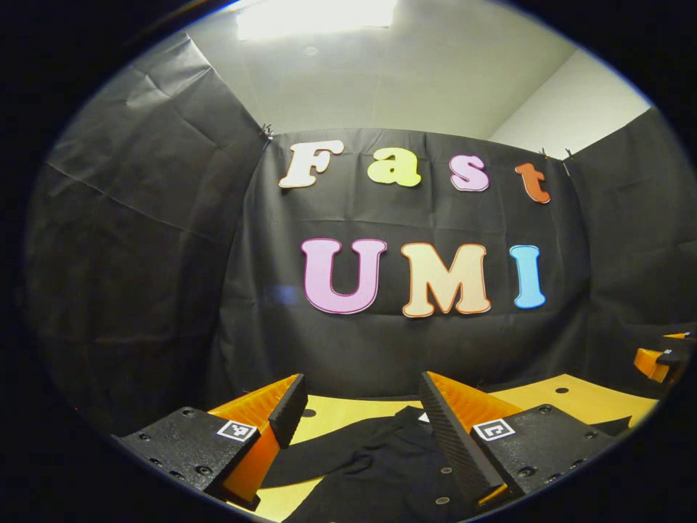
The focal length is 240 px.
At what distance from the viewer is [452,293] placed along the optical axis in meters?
0.725

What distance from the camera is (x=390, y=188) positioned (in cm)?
89.0

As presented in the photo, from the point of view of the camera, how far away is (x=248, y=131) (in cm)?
91.2

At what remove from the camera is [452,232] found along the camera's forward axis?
0.794m

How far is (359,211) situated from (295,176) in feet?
1.235

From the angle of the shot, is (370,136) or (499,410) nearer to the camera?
(499,410)

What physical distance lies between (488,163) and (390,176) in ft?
1.679

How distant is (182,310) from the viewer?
58.6 cm

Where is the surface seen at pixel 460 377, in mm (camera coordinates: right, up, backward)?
(389, -467, -647)

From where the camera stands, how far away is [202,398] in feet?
1.831

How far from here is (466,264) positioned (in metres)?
0.749

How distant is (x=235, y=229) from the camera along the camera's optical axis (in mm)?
901

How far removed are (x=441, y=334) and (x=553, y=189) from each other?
1005 millimetres

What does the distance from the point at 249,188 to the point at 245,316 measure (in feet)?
2.150

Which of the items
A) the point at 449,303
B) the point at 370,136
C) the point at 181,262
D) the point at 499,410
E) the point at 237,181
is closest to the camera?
the point at 499,410

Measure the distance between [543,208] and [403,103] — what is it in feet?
5.902

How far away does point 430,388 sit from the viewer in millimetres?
113

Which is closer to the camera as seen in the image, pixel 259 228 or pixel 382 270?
pixel 382 270

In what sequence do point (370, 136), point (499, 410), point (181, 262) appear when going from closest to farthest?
point (499, 410) < point (181, 262) < point (370, 136)

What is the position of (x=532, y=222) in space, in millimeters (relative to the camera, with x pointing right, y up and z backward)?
(787, 196, -746)

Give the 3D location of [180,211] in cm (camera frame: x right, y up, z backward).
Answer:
(-55.1, 18.3, -58.8)

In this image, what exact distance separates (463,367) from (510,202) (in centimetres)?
79.6
